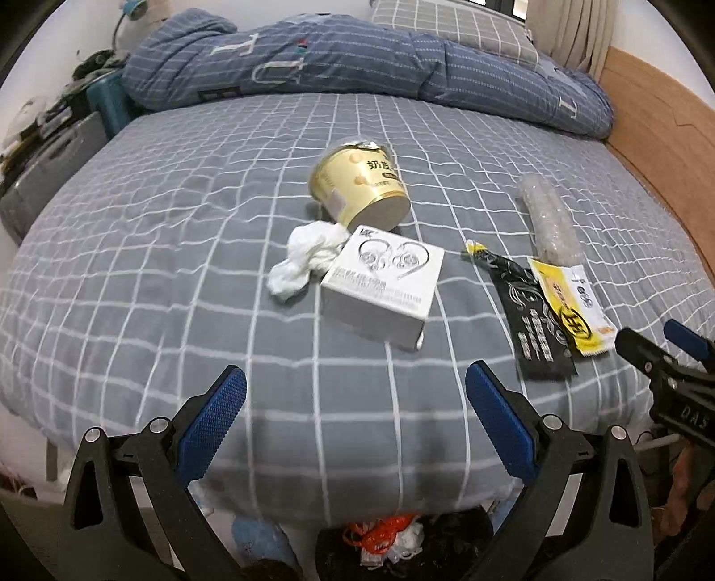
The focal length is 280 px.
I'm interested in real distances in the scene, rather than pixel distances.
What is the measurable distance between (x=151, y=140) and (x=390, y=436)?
2.510 ft

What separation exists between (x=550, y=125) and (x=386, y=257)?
1.043 metres

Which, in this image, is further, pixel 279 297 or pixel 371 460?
pixel 279 297

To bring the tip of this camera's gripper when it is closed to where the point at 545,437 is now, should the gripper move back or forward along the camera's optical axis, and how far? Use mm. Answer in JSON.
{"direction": "back", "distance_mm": 72}

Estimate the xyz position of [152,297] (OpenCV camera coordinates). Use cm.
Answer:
(-18.3, 0.3, 20.0)

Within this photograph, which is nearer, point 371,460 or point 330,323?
point 371,460

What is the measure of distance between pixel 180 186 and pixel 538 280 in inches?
17.40

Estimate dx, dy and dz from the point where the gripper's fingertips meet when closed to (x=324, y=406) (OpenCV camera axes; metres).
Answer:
(-0.018, 0.035, 0.028)

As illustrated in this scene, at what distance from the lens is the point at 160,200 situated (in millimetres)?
283

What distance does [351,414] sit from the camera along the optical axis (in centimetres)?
15.7

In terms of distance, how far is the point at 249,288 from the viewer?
0.674 ft

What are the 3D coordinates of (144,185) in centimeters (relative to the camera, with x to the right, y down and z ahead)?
(-33.0, -17.0, 31.3)

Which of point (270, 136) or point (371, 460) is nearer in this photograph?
point (371, 460)

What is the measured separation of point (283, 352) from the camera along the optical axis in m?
0.178

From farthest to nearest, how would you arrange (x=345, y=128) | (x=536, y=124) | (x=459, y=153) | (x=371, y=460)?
(x=536, y=124)
(x=345, y=128)
(x=459, y=153)
(x=371, y=460)

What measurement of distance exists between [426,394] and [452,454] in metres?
0.046

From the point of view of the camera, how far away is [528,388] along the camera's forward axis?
0.532 feet

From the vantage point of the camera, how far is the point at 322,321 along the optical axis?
197 millimetres

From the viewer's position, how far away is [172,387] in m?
0.151

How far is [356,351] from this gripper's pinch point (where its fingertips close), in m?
0.053

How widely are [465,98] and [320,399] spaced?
2.773ft

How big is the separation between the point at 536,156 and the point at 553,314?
48.8cm

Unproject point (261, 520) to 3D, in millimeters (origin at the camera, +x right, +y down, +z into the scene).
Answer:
(-67, 162, 138)

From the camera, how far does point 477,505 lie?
0.145m

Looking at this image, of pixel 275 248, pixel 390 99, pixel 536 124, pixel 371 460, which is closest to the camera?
pixel 371 460

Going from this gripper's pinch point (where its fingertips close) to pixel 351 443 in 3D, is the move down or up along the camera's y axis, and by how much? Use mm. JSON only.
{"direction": "down", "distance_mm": 56}

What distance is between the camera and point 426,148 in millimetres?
395
